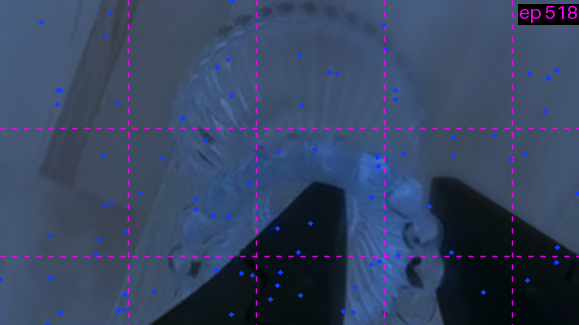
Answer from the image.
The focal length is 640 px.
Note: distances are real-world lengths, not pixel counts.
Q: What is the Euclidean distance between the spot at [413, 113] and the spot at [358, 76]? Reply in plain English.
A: Going straight from the spot at [413, 113] to the spot at [358, 76] covers 2.1 cm.
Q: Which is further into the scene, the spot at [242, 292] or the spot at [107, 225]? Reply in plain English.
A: Of the spot at [242, 292] and the spot at [107, 225], the one sitting further away is the spot at [107, 225].
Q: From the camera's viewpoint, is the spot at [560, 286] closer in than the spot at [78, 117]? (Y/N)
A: Y
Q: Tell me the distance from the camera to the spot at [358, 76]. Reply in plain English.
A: The z-distance from the camera to the spot at [358, 76] is 16.3 cm.
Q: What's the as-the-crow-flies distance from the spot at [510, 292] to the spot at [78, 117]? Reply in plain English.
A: The segment joining the spot at [510, 292] and the spot at [78, 117] has a length of 18.1 cm.
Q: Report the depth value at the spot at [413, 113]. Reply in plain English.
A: The distance from the camera to the spot at [413, 113] is 17.3 cm.
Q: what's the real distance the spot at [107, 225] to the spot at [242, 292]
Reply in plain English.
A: In the real scene, the spot at [107, 225] and the spot at [242, 292] are separated by 17.3 cm, point to point.
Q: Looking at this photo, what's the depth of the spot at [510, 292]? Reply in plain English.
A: Looking through the camera, the spot at [510, 292] is about 7.1 cm away.
